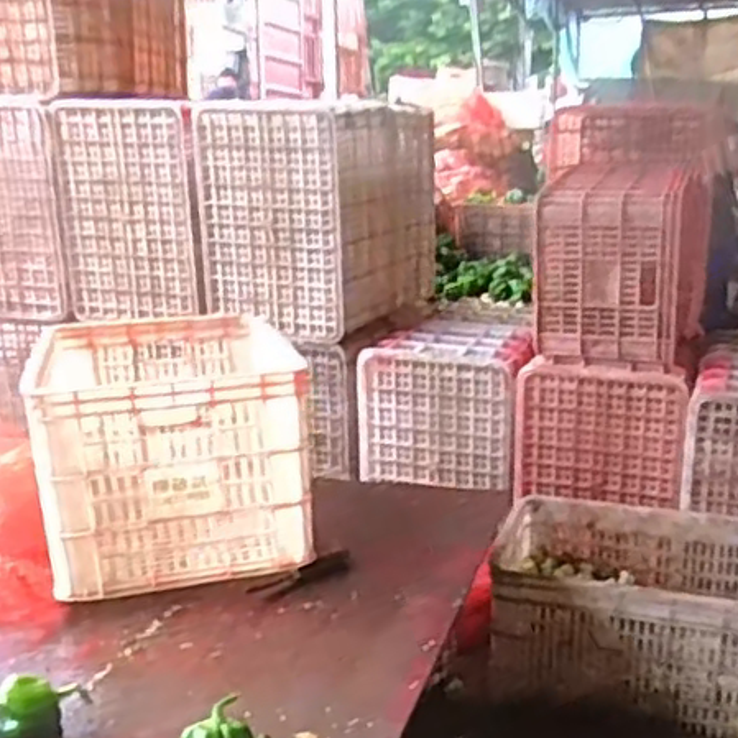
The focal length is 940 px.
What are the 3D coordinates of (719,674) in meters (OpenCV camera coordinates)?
(0.551, 0.481, 1.409)

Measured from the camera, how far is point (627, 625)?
4.785 feet

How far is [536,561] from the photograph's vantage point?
181.6 cm

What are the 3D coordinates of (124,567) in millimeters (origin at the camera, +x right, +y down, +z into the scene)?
(-321, 263, 1258)

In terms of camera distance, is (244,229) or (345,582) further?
(244,229)

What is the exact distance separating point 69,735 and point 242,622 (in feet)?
1.081

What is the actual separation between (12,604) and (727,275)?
2103 millimetres

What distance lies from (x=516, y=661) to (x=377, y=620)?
0.348 m

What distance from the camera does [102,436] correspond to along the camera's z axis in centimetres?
124.0

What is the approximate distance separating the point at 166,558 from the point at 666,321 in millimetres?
1037

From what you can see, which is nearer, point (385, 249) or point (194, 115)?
point (194, 115)

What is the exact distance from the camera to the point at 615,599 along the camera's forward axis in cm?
147.7

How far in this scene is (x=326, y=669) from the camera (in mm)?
1301

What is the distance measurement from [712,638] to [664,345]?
0.607 metres

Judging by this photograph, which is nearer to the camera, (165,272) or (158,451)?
(158,451)

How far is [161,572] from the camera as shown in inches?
50.13

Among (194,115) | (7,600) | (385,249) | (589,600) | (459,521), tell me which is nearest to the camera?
(7,600)

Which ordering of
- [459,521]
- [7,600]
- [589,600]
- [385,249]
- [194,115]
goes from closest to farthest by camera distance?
1. [7,600]
2. [589,600]
3. [459,521]
4. [194,115]
5. [385,249]

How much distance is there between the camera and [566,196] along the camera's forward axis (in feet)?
5.913

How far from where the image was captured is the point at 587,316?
5.998ft

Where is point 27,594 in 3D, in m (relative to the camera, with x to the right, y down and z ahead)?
(-0.438, 0.292, 1.240)

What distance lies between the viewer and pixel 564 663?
1.511m

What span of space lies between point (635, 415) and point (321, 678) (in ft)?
2.715
